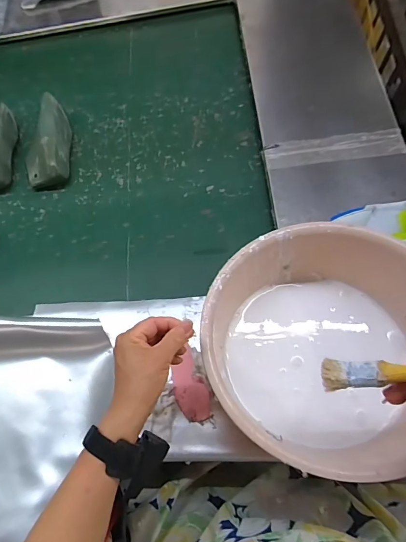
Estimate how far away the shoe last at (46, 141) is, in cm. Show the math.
Edges: (47, 91), (40, 190)
True span ≈ 21.1 cm
Span in pixels = √((47 - 40)² + (190 - 91)²) = 99 px
Focal length ≈ 370 px
Distance = focal length · true span / span in pixels = 370 · 21.1 / 99 = 78.9 cm
